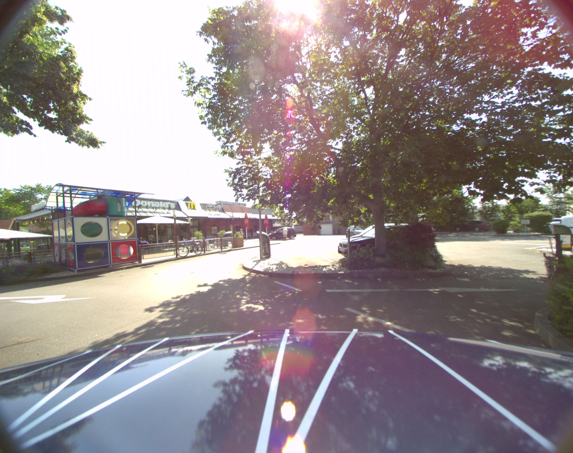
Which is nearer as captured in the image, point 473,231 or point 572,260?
point 572,260

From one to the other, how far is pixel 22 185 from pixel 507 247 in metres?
51.0

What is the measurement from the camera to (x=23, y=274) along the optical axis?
27.3ft

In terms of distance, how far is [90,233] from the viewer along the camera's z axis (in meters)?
9.62

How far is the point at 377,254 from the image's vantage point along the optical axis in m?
7.64

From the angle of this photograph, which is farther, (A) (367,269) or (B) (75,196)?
(B) (75,196)

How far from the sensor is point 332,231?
38.3 m

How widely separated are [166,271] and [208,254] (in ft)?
15.4

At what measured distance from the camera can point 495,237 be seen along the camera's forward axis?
2080 centimetres

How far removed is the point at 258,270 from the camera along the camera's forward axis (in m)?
8.30

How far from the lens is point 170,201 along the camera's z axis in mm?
23043

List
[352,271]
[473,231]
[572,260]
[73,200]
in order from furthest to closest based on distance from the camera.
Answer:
[473,231], [73,200], [572,260], [352,271]

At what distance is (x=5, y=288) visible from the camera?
790cm

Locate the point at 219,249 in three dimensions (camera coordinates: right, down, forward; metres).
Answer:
(-5.14, 1.59, 15.24)

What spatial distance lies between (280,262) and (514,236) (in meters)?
24.7

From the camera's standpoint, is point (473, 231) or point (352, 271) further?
point (473, 231)

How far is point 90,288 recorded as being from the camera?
704 cm

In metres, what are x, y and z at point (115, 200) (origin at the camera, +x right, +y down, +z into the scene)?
(-8.91, -1.48, 10.42)

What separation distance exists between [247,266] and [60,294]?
6219 millimetres

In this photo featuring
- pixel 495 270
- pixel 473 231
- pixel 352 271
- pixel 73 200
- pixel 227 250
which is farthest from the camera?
pixel 473 231

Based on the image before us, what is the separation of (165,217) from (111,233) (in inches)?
443

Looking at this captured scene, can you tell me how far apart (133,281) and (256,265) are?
4.81m

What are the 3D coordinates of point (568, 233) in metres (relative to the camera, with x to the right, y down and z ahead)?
(13.23, 0.21, 9.47)
